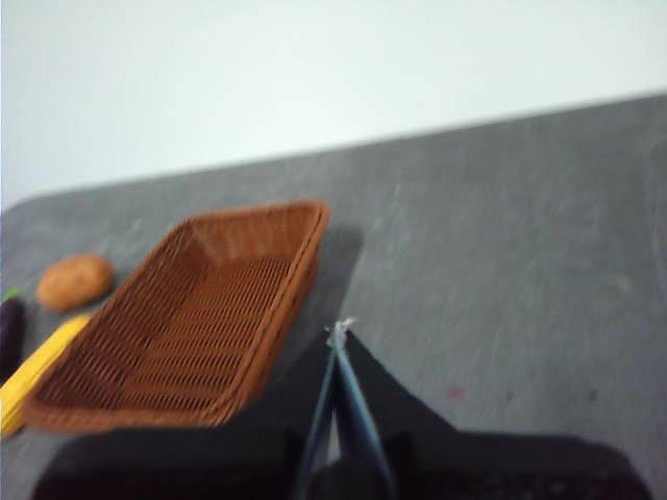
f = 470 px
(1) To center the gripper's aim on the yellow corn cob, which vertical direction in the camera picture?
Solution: down
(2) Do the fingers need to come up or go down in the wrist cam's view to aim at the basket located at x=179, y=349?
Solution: down
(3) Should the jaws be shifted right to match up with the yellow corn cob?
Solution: No
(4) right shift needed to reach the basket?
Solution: No
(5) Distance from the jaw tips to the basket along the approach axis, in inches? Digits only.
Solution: 10
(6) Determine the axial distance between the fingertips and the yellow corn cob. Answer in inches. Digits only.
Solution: 9
